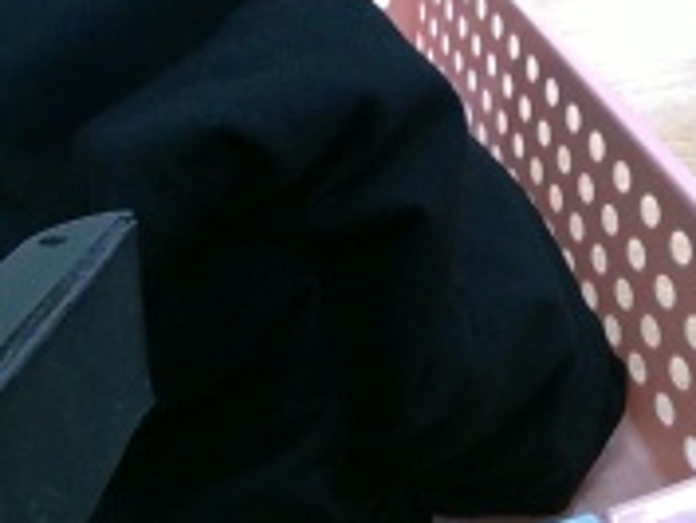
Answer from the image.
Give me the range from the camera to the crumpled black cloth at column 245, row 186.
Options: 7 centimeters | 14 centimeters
14 centimeters
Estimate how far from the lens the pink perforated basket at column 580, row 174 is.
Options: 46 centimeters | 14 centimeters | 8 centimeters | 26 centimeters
26 centimeters
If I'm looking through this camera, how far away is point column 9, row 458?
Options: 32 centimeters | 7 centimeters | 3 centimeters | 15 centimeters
7 centimeters
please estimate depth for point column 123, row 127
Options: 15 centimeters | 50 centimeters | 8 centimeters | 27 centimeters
15 centimeters
